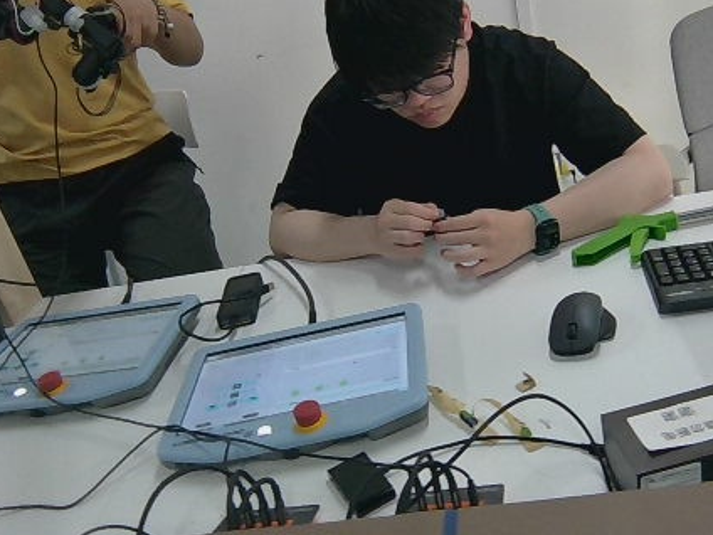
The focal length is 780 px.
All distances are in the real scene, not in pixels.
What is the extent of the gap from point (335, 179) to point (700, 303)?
0.61 meters

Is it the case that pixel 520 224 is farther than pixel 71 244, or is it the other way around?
pixel 71 244

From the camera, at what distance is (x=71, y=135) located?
1564 millimetres

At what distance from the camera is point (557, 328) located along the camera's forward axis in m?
0.88

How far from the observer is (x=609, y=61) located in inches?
88.76

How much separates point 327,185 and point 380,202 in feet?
0.30

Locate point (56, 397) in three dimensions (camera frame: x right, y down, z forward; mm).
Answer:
(-375, 163, 1011)

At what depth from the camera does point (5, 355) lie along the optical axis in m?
1.15

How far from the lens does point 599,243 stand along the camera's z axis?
1.04 meters

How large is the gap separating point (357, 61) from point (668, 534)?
0.75m

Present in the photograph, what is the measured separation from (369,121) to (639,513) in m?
0.82

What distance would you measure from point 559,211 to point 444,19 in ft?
1.00

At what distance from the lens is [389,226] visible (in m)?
1.06

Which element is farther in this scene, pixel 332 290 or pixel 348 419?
pixel 332 290

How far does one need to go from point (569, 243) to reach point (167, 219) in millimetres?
808

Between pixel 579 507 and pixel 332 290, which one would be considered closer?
pixel 579 507

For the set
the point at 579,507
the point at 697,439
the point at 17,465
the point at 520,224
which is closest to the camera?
the point at 579,507

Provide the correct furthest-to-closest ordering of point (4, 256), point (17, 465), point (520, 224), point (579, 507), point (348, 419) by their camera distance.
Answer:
1. point (4, 256)
2. point (520, 224)
3. point (17, 465)
4. point (348, 419)
5. point (579, 507)

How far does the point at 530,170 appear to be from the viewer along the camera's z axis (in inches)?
48.26

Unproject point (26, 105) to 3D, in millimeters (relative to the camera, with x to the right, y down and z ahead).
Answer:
(-633, -313, 1553)

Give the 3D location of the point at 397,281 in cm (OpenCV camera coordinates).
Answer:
(5.9, 2.0, 111.3)

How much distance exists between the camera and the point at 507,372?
862 millimetres

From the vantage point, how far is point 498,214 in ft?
3.40
